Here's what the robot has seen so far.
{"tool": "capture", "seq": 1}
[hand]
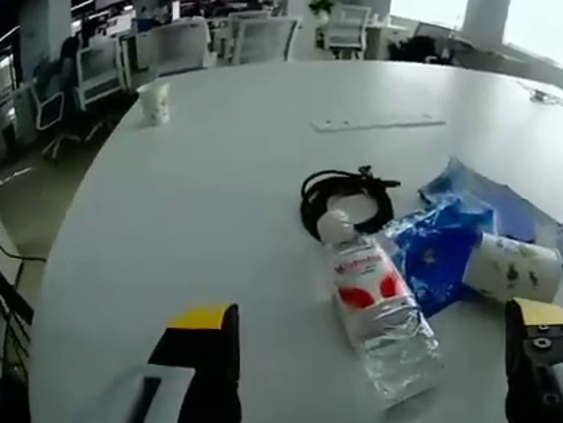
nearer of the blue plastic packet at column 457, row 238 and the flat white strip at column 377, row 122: blue plastic packet
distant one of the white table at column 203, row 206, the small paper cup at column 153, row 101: small paper cup
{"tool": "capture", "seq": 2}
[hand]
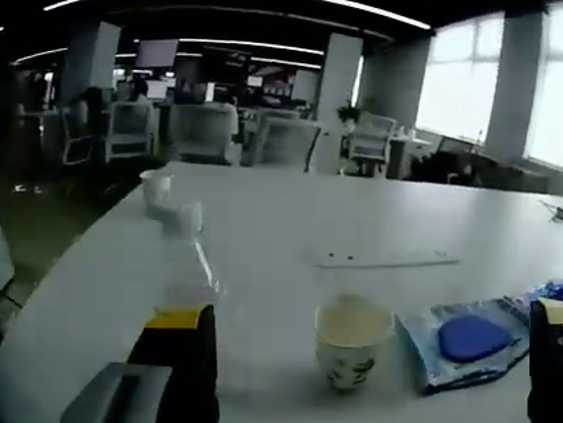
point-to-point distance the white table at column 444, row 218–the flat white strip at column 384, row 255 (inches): 12.7
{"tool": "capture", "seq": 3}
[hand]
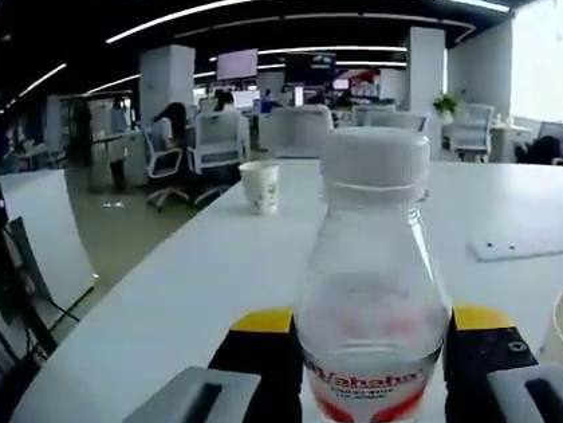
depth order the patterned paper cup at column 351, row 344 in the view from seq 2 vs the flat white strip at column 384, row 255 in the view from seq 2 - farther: flat white strip
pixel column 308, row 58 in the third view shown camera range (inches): 112.1
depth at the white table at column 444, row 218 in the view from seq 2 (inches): 26.8
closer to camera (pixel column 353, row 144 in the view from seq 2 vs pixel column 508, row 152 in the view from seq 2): pixel column 508, row 152 in the view from seq 2
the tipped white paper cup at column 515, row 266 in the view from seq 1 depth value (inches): 6.7
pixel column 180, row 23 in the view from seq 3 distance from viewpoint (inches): 174.1
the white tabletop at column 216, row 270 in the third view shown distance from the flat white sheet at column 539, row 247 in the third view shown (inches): 17.3
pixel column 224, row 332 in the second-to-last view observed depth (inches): 12.0
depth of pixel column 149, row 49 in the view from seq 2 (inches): 105.8
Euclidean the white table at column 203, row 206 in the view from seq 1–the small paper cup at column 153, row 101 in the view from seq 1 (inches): 12.8
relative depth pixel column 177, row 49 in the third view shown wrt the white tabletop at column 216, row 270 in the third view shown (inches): 179.6
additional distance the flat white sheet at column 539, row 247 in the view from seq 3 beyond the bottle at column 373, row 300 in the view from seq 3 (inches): 7.6
